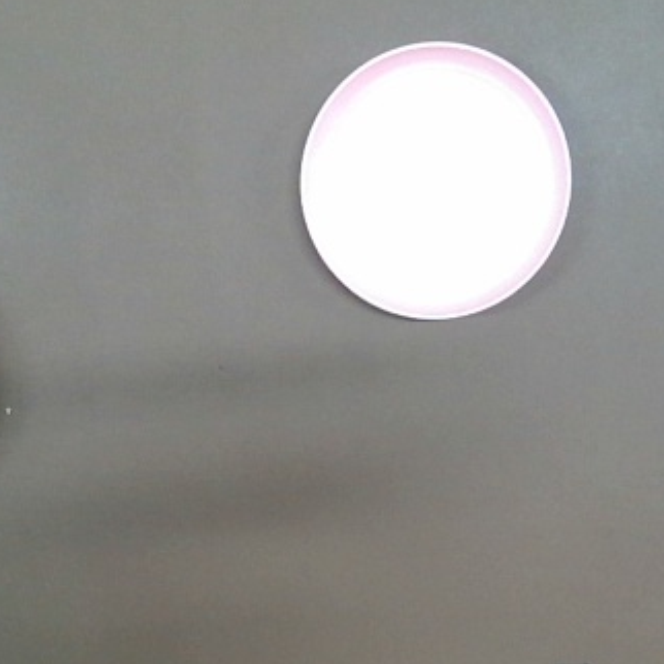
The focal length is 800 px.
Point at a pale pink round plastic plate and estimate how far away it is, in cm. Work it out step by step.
Position in the image: (438, 180)
Edge pixels: (436, 44), (436, 318)
Size in the image = 318 - 44 = 274 px
Real size ≈ 19.7 cm
Depth = focal length × real size / size in the image = 800 × 19.7 / 274 = 57.5 cm
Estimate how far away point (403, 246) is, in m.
0.604
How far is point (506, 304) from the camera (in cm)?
61.9
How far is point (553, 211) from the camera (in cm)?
58.5
